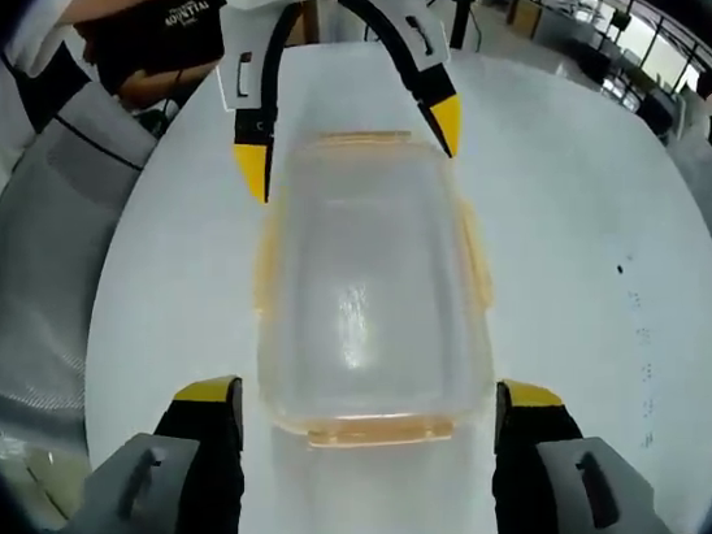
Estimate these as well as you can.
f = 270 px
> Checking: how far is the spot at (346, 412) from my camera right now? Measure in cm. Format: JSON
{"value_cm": 17.1}
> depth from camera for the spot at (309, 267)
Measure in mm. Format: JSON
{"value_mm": 216}
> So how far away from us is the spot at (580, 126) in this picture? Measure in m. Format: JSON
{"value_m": 0.312}
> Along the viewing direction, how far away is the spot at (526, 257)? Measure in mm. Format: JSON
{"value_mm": 210}
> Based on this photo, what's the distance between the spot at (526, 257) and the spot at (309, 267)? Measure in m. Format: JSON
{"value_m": 0.188}
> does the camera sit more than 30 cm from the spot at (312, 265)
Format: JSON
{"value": false}
